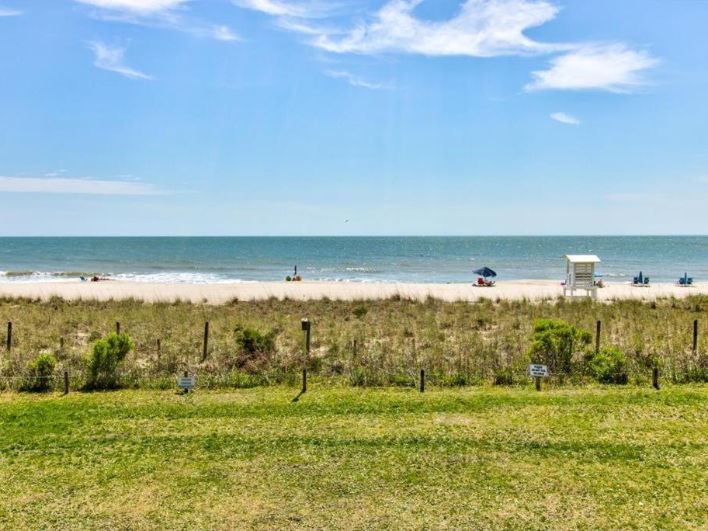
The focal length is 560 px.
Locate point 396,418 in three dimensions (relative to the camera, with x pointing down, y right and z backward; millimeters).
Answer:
(1987, 549, -7355)

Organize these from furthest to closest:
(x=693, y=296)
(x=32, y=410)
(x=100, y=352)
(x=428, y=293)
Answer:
(x=428, y=293) > (x=693, y=296) > (x=100, y=352) > (x=32, y=410)

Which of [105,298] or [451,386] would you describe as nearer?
[451,386]

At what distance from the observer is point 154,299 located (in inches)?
976

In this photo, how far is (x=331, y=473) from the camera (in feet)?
18.6

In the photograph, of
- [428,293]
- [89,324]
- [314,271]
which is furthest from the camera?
[314,271]

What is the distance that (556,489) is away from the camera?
5.35m

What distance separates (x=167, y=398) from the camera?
8.19 m

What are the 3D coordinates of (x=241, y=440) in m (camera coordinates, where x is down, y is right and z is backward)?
(2.04, -1.31, -6.51)

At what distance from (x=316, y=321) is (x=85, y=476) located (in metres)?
11.1

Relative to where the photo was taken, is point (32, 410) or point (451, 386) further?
point (451, 386)

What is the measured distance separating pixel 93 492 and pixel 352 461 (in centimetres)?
254

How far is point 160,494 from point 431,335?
384 inches

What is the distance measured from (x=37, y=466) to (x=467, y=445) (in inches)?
182

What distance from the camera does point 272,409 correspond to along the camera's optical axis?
25.0 ft

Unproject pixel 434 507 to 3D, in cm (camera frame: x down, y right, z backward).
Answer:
(214, 71, -500)

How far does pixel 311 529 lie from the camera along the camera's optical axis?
4.63 metres

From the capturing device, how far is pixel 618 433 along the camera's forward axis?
6.75 m

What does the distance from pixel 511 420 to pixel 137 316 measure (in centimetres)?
1349

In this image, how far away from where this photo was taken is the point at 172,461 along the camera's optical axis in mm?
5934

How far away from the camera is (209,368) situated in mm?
10022

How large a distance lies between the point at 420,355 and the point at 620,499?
620cm
